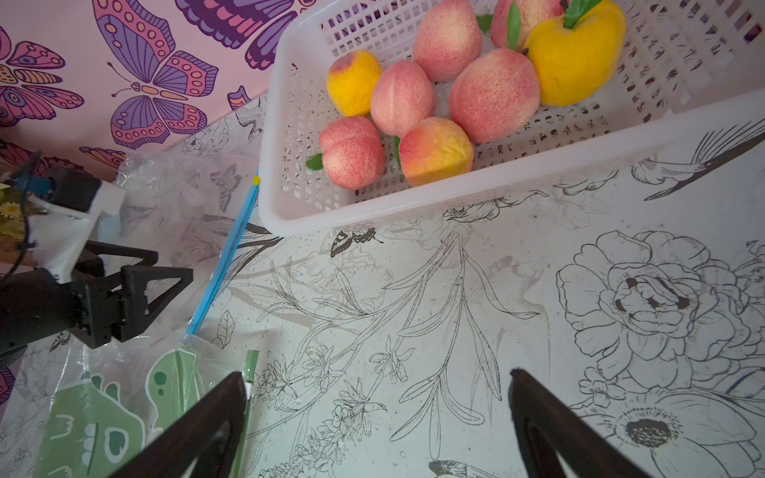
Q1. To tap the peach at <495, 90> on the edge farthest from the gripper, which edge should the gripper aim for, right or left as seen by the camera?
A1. right

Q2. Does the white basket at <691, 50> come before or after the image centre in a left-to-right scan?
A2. after

